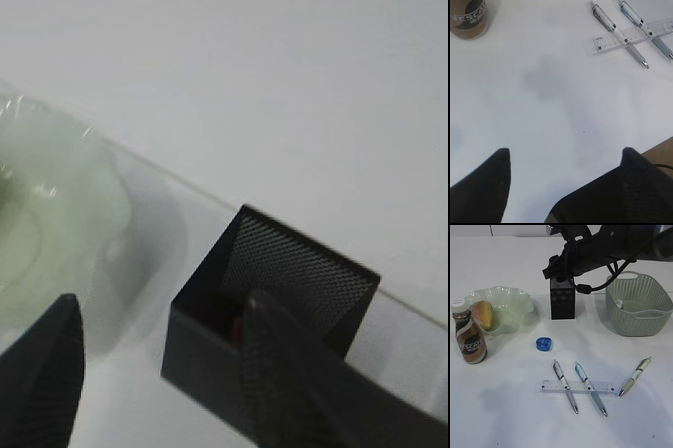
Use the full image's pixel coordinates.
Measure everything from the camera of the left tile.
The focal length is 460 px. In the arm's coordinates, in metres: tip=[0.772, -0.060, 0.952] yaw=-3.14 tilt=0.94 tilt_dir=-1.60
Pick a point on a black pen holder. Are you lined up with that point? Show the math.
Black pen holder: pixel (272, 282)
Going straight down, the gripper lands at: (143, 398)
Error right in the image: about 0.072 m
Error up in the image: about 0.056 m
Image right, in the arm's axes = (cos(yaw), sin(yaw)) = (cos(-3.14), sin(-3.14)) = (-1.000, -0.002)
Image up, in the arm's axes = (-sin(yaw), cos(yaw)) = (0.002, -1.000)
Move = error right * image right + error up * image up = 0.072 * (-1.000, -0.002) + 0.056 * (0.002, -1.000) = (-0.072, -0.056) m
New position = tip + move = (0.772, -0.060) + (-0.072, -0.056) = (0.700, -0.116) m
Length of the move = sqrt((-0.072)^2 + (-0.056)^2) = 0.091 m
Lined up (within 0.02 m)? 0.091 >= 0.02, so no
